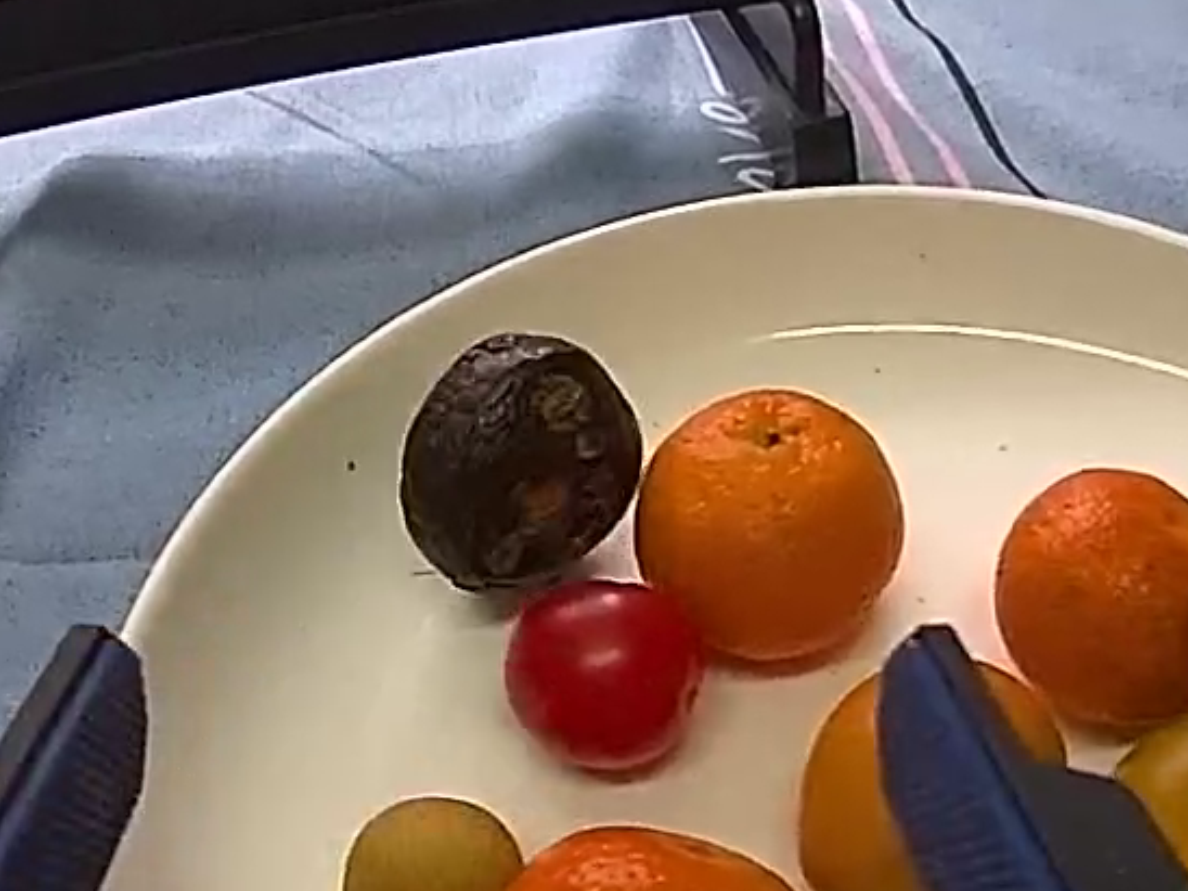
> What's one of the dark fruits's width (millimeters)? Reply in plain English.
Maybe 38 mm.
> which one is more distant the dark fruits or the white plate
Reply in plain English.
The white plate is more distant.
